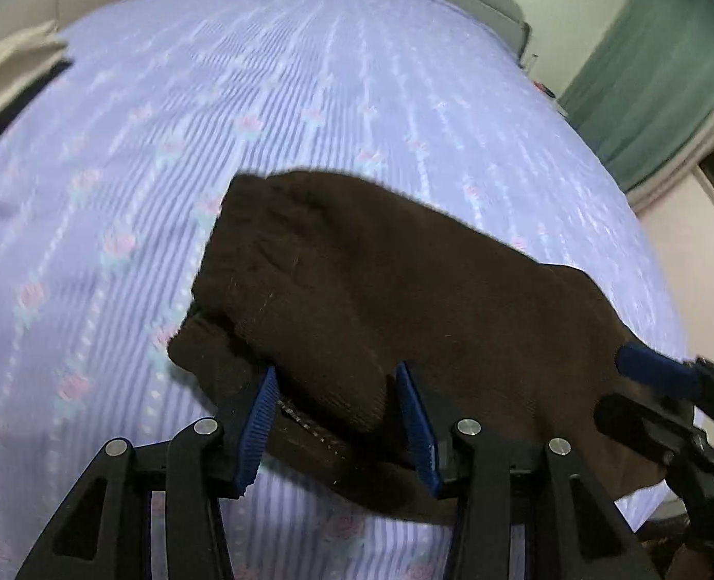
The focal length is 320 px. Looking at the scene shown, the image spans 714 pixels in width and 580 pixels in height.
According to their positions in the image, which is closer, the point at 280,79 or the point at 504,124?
the point at 280,79

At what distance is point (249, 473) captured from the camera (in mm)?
68

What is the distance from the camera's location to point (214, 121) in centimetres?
21.4

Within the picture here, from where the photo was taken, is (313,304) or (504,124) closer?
(313,304)

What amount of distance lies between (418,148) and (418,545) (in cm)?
32.0

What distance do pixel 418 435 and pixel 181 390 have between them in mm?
121

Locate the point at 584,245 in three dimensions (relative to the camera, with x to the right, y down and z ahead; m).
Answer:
(0.314, -0.059, 0.349)

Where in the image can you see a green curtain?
[660, 91]

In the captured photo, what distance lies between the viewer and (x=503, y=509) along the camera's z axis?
0.048 m

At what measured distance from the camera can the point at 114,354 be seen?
0.428ft

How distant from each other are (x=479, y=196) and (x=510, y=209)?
0.046 metres

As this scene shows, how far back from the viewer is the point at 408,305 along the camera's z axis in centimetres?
14.7

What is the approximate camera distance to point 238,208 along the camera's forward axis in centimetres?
14.6

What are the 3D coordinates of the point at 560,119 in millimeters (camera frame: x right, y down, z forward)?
(749, -610, 839)

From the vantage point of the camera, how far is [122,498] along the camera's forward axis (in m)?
0.043

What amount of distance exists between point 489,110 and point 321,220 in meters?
0.502

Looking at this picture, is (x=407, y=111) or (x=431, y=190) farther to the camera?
(x=407, y=111)

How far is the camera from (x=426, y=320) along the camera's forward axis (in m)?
0.147
